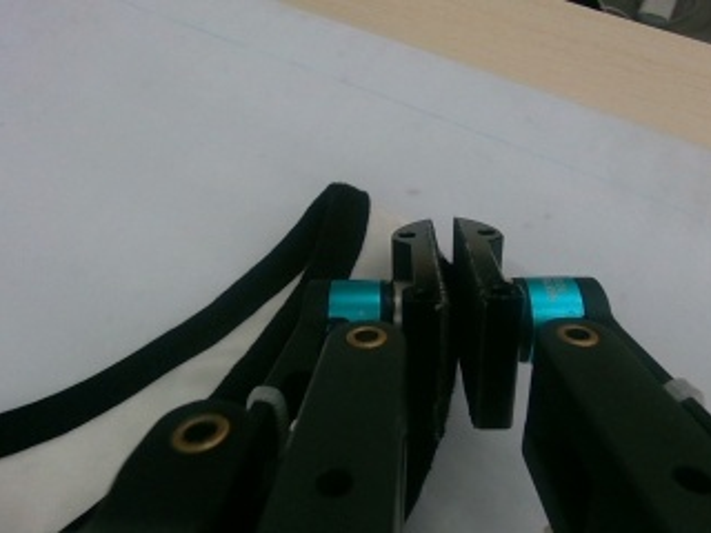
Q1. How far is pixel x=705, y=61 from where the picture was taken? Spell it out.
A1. Seventeen centimetres

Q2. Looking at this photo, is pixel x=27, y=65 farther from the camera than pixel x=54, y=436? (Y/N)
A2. Y

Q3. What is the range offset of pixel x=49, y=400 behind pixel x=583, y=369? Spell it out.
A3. Five centimetres

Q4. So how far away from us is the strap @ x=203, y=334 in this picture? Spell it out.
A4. Twelve centimetres

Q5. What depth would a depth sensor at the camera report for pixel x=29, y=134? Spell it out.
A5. Sixteen centimetres

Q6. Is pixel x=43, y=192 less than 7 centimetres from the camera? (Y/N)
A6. N

